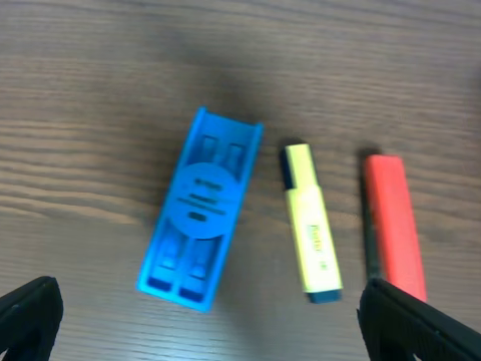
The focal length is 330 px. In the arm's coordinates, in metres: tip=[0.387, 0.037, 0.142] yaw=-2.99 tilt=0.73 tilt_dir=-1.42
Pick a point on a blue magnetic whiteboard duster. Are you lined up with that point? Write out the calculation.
Blue magnetic whiteboard duster: at (183, 261)
Going straight down, the gripper lands at: (205, 282)
Gap right in the image ≈ -0.016 m
Gap up in the image ≈ 0.015 m
Image right, in the arm's axes = (cos(yaw), sin(yaw)) = (cos(-2.99), sin(-2.99)) = (-0.989, -0.151)
Image up, in the arm's axes = (-sin(yaw), cos(yaw)) = (0.151, -0.989)
Move = gap right * image right + gap up * image up = -0.016 * (-0.989, -0.151) + 0.015 * (0.151, -0.989) = (0.018, -0.012) m
New position = tip + move = (0.387, 0.037) + (0.018, -0.012) = (0.405, 0.025) m
Length of the move = sqrt(0.018^2 + (-0.012)^2) = 0.022 m
Lined up (within 0.02 m)? 0.022 >= 0.02, so no
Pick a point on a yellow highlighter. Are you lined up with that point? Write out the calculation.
Yellow highlighter: at (309, 219)
Going straight down, the gripper lands at: (205, 282)
Gap right in the image ≈ 0.075 m
Gap up in the image ≈ 0.045 m
Image right, in the arm's axes = (cos(yaw), sin(yaw)) = (cos(-2.99), sin(-2.99)) = (-0.989, -0.151)
Image up, in the arm's axes = (-sin(yaw), cos(yaw)) = (0.151, -0.989)
Move = gap right * image right + gap up * image up = 0.075 * (-0.989, -0.151) + 0.045 * (0.151, -0.989) = (-0.067, -0.056) m
New position = tip + move = (0.387, 0.037) + (-0.067, -0.056) = (0.320, -0.019) m
Length of the move = sqrt((-0.067)^2 + (-0.056)^2) = 0.087 m
Lined up (within 0.02 m)? 0.087 >= 0.02, so no
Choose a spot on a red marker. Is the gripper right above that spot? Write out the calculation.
Red marker: at (384, 174)
Going straight down, the gripper lands at: (205, 282)
Gap right in the image ≈ 0.125 m
Gap up in the image ≈ 0.074 m
Image right, in the arm's axes = (cos(yaw), sin(yaw)) = (cos(-2.99), sin(-2.99)) = (-0.989, -0.151)
Image up, in the arm's axes = (-sin(yaw), cos(yaw)) = (0.151, -0.989)
Move = gap right * image right + gap up * image up = 0.125 * (-0.989, -0.151) + 0.074 * (0.151, -0.989) = (-0.112, -0.092) m
New position = tip + move = (0.387, 0.037) + (-0.112, -0.092) = (0.275, -0.055) m
Length of the move = sqrt((-0.112)^2 + (-0.092)^2) = 0.145 m
Lined up (within 0.02 m)? 0.145 >= 0.02, so no
